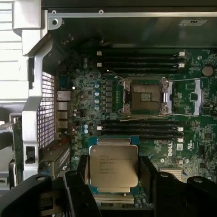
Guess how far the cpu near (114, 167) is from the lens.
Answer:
13.6 cm.
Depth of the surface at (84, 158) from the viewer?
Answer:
13.6 cm.
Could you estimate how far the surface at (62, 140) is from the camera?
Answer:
32.4 cm.
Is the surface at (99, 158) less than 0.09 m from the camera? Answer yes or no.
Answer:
No.
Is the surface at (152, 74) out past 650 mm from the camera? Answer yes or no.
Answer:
No.
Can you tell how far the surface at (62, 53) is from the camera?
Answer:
26.6 cm.
